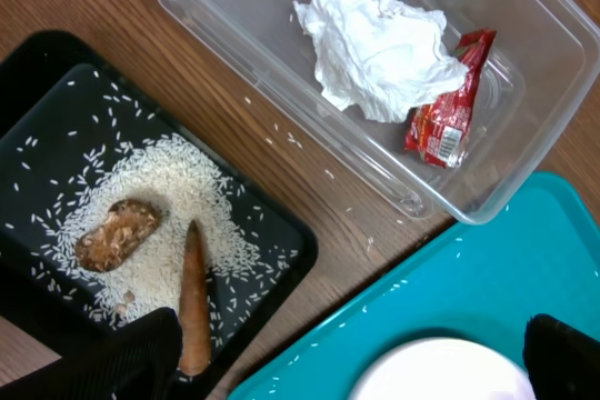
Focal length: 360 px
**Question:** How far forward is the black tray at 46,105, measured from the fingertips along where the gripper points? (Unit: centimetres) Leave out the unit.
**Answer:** 22.5

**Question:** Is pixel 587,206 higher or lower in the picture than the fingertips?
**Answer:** higher

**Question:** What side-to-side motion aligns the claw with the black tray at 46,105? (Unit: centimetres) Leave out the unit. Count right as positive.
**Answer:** -25.2

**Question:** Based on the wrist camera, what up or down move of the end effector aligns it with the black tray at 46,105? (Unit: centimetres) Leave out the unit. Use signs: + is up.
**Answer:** +1.4

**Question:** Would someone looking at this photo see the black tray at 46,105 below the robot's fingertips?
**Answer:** no

